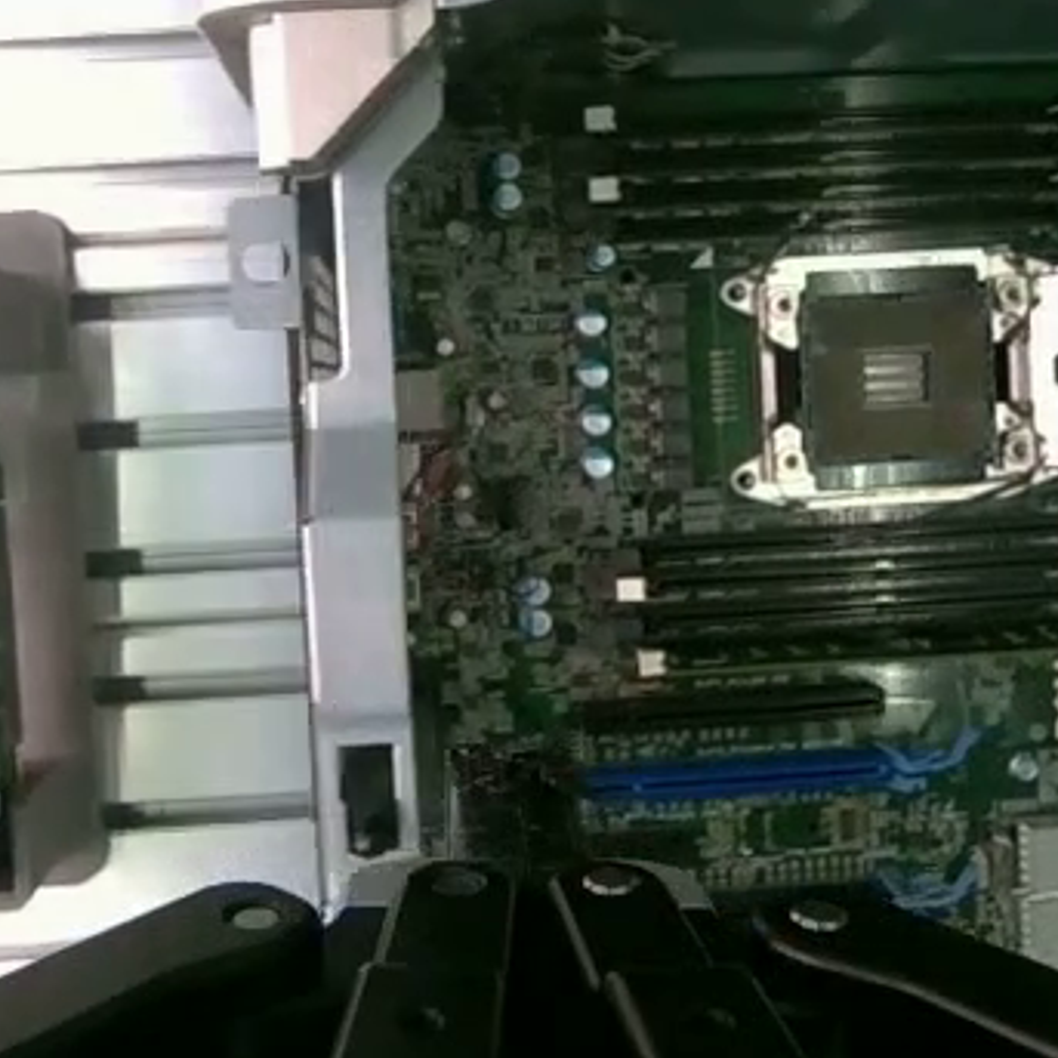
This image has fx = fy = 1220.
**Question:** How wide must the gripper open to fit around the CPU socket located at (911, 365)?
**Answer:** Approximately 87mm.

